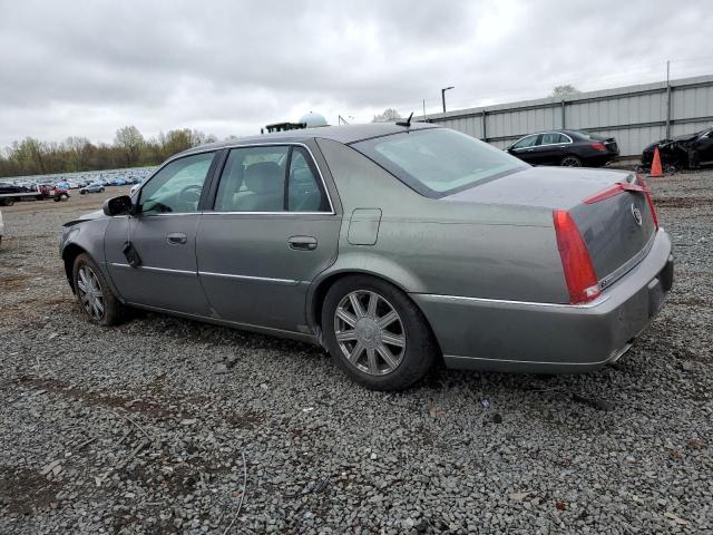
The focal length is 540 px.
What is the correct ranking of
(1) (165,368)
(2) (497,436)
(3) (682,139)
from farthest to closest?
(3) (682,139) > (1) (165,368) > (2) (497,436)

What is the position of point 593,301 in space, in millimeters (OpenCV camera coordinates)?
(1050, 151, 2408)

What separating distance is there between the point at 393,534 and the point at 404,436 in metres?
0.68

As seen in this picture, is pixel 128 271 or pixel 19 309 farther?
pixel 19 309

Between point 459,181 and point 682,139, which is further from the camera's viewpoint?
point 682,139

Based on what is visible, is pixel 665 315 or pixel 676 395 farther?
pixel 665 315

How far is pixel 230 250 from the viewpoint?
3572 mm

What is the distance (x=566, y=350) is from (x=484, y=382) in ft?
2.73

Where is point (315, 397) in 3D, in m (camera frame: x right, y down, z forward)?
(-0.24, 0.77, 3.22)

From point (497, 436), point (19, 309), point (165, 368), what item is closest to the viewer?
point (497, 436)

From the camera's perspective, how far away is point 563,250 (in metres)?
2.38

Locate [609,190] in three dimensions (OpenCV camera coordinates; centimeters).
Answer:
(130, -40, 278)

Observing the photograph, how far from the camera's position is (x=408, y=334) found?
287cm

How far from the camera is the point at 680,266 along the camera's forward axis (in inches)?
206

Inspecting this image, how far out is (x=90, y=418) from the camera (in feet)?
10.5

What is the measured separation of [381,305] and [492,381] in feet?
2.80

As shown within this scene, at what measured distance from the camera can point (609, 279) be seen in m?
2.55

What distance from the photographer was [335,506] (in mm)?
2264

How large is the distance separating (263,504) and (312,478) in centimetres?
25

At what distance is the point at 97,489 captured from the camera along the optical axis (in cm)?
251

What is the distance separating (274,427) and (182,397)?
0.79m

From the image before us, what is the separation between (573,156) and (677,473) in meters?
15.2

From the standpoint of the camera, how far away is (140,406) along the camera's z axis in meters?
3.30
